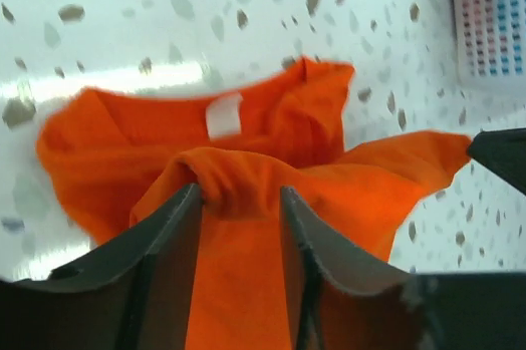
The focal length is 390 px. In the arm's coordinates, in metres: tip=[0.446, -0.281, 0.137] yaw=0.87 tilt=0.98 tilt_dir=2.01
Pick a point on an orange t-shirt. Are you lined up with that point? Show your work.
Orange t-shirt: pixel (116, 153)
Spot straight below the gripper: (153, 170)
Error right in the picture ≈ -0.022 m
Error up in the picture ≈ 0.010 m
Picture right, in the arm's axes = (cos(yaw), sin(yaw)) = (cos(0.87), sin(0.87)) = (0.645, 0.764)
Picture up, in the arm's axes = (-sin(yaw), cos(yaw)) = (-0.764, 0.645)
Move = error right × picture right + error up × picture up = -0.022 × (0.645, 0.764) + 0.010 × (-0.764, 0.645) = (-0.022, -0.010) m
Target = tip + move = (0.446, -0.281) + (-0.022, -0.010) = (0.424, -0.291) m
Length of the move = √((-0.022)² + (-0.010)²) = 0.024 m
Lined up (within 0.02 m)? 0.024 ≥ 0.02, so no
